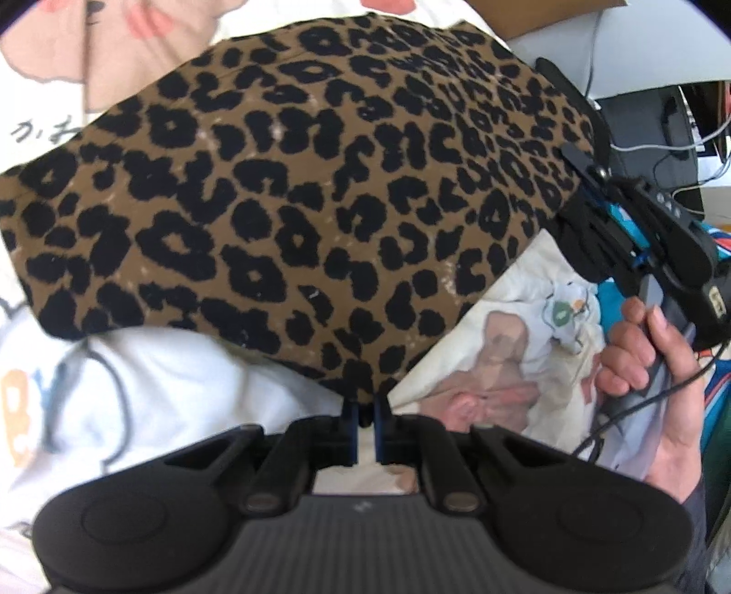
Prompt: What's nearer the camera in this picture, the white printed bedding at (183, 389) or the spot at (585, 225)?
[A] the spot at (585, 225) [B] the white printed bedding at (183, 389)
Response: B

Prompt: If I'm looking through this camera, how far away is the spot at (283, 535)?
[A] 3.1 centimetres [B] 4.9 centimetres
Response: B

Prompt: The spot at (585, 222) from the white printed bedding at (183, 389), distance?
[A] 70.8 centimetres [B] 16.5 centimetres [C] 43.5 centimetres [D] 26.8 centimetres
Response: D

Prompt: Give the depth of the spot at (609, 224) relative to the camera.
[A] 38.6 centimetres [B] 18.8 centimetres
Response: B

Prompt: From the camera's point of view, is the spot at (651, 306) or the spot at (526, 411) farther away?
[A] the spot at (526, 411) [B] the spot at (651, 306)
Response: A

